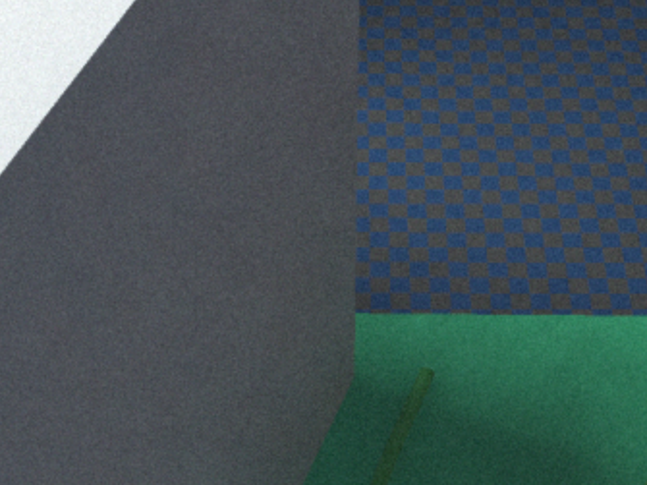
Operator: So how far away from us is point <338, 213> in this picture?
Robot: 46.5cm or so.
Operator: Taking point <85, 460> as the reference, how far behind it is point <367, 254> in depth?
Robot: By about 30.3cm.
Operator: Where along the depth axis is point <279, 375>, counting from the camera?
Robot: About 45.2cm from the camera.
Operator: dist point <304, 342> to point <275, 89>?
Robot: roughly 13.4cm
